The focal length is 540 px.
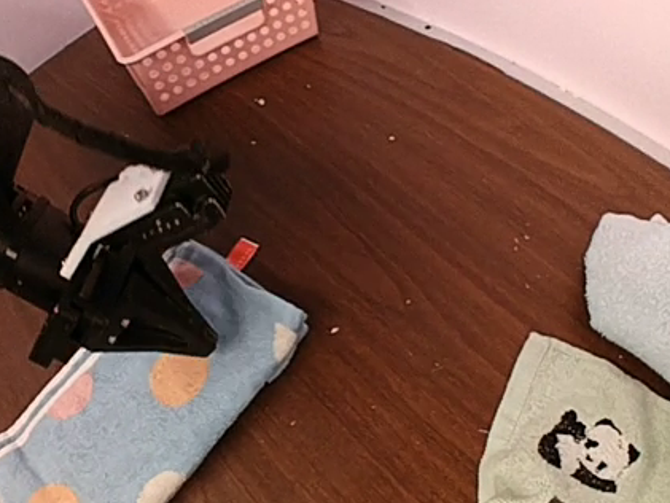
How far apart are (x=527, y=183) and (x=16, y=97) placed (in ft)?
1.15

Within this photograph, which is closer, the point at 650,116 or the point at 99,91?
the point at 650,116

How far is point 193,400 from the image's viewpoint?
332 millimetres

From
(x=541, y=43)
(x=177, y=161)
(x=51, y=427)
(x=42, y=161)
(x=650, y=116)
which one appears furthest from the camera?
(x=42, y=161)

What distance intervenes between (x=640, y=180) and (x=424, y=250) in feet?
0.63

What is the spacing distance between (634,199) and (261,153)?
12.34 inches

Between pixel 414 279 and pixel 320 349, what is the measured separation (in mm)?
81

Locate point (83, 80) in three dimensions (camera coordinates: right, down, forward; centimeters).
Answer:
(-30.7, -21.3, 59.2)

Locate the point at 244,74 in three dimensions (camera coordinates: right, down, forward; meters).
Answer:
(-0.092, -0.184, 0.535)

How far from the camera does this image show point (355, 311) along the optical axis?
36.6 cm

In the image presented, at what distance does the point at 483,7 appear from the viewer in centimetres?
47.9

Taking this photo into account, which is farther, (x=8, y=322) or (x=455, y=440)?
(x=8, y=322)

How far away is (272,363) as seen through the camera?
0.33m

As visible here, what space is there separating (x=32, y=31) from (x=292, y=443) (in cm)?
70.7

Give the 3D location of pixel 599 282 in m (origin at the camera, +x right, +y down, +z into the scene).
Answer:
(0.169, 0.019, 0.317)

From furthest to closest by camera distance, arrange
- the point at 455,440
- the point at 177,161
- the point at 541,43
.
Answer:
1. the point at 541,43
2. the point at 455,440
3. the point at 177,161

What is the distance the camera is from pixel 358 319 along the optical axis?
363 mm

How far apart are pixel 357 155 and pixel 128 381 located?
0.832 ft

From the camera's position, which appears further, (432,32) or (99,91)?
(99,91)

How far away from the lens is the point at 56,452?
1.085 feet

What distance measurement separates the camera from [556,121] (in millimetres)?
434

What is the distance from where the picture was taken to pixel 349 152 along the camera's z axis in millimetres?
447

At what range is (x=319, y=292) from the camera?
1.245 feet
